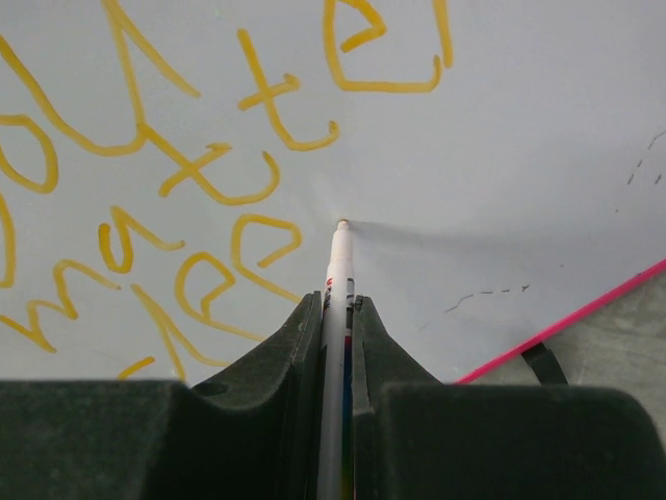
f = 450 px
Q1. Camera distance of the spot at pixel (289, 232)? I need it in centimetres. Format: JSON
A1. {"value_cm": 19.3}

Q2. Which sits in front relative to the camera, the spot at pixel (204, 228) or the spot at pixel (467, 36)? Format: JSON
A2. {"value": "spot at pixel (467, 36)"}

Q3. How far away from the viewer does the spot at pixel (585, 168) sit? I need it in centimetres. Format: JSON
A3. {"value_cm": 18.6}

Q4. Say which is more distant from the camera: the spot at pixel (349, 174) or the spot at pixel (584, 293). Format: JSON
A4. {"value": "spot at pixel (584, 293)"}

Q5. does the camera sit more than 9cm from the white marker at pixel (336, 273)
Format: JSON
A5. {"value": true}

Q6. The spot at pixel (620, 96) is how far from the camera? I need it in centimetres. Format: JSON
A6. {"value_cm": 17.0}

